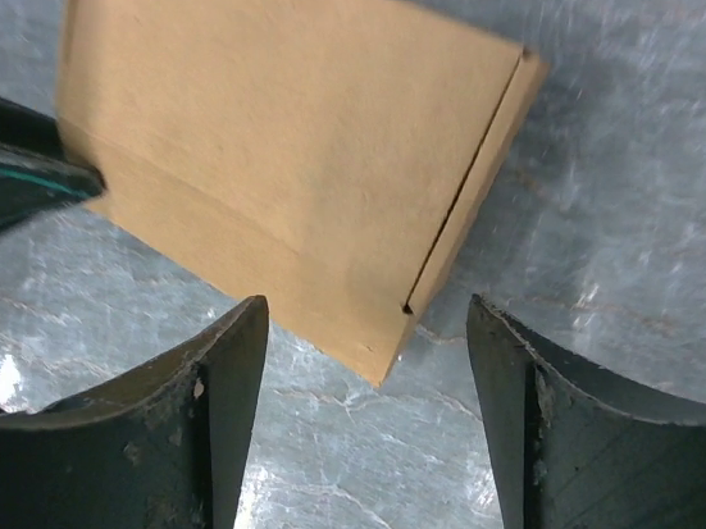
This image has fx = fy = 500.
### Quick sanity check: is the cardboard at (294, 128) closer than 3.3cm to the end effector tips? True or false?
false

